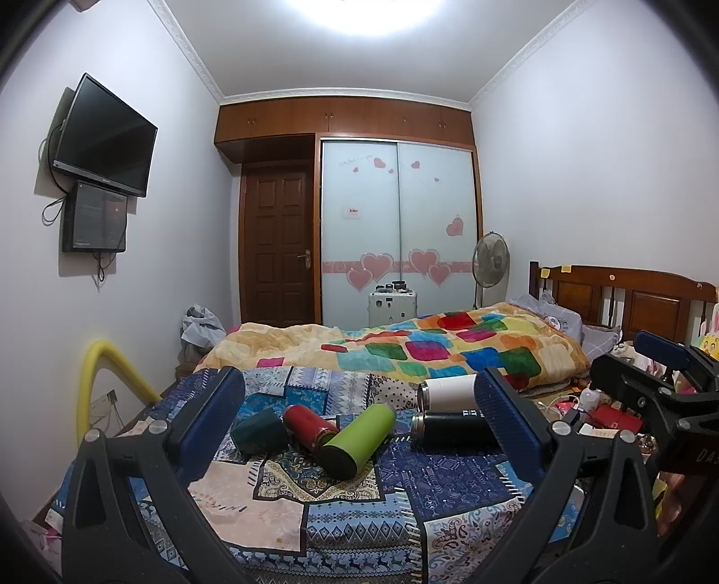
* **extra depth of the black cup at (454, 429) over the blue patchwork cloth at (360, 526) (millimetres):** 161
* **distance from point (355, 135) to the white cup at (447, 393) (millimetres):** 2399
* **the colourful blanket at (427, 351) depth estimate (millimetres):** 1015
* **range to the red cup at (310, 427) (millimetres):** 407
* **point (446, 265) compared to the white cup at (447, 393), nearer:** white cup at (447, 393)
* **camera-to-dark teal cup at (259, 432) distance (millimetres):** 386
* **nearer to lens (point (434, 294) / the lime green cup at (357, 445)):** lime green cup at (357, 445)
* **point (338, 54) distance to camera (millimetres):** 1604
